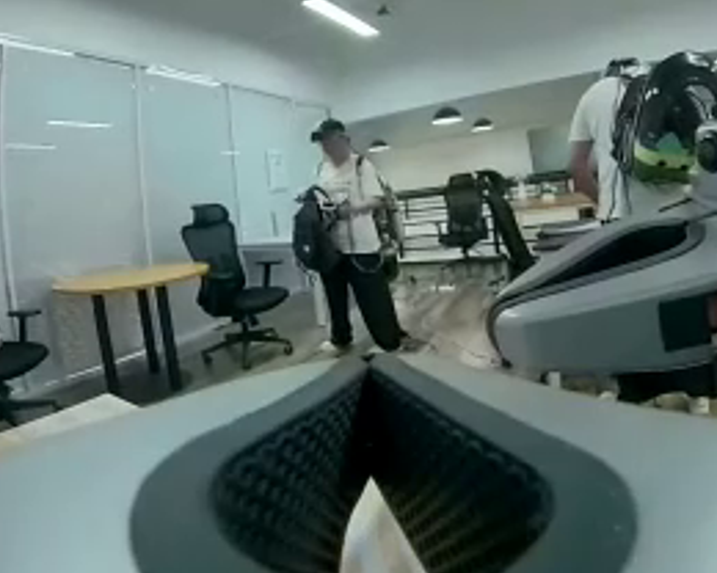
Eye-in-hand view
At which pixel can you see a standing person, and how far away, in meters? (x=348, y=232), 2.75 m
